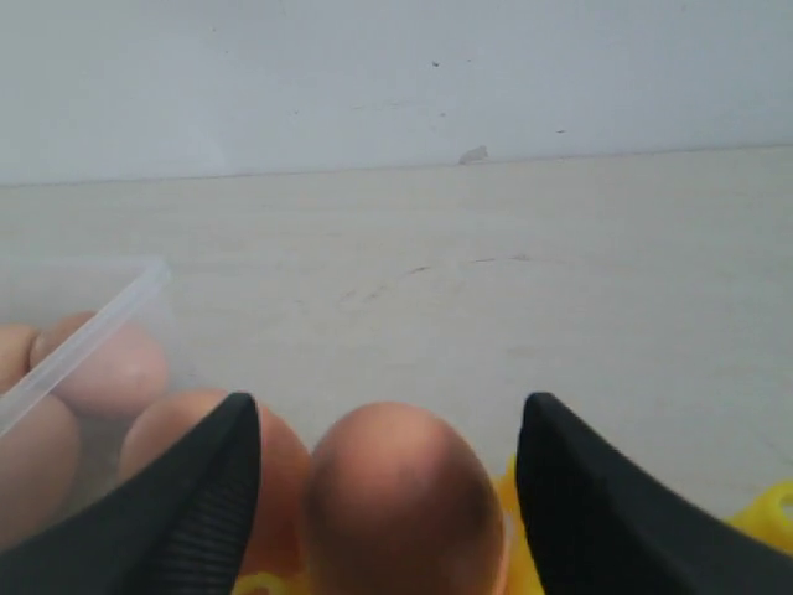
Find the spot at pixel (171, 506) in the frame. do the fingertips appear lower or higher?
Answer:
Higher.
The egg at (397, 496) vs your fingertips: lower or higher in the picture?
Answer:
Lower.
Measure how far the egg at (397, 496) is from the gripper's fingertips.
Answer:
0.6 in.
